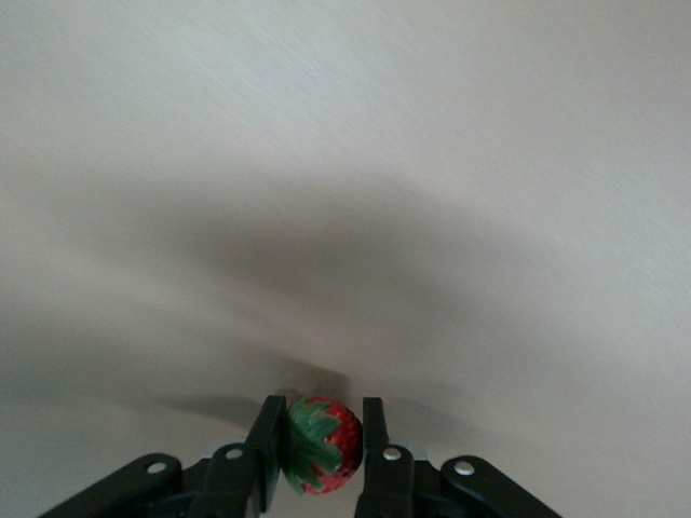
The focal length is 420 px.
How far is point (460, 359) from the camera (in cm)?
15.9
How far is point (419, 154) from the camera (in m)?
0.14
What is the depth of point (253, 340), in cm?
15.0
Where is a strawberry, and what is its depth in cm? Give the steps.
Location: (322, 437)
Edge pixels: (321, 396), (321, 493)
Size in pixels = 493 - 396 = 97 px
True size: about 3.0 cm
Depth = focal length * true size / size in pixels = 420 * 3.0 / 97 = 13.0 cm
